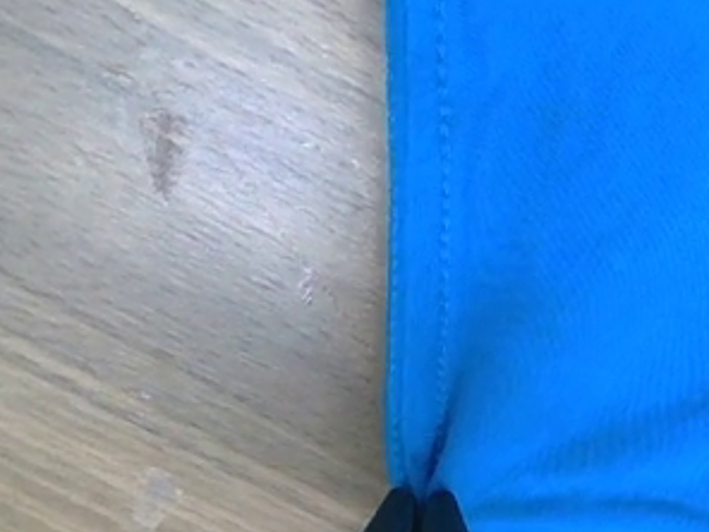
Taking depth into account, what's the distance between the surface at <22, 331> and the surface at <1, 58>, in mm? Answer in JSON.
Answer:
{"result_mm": 41}
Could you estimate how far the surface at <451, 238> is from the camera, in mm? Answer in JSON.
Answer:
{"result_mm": 133}
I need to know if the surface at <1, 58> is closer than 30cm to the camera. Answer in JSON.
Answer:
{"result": true}
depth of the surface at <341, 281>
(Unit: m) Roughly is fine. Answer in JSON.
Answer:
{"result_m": 0.14}
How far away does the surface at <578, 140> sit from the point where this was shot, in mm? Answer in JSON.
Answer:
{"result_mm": 126}
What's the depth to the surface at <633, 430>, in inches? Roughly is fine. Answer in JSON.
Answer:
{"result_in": 5}
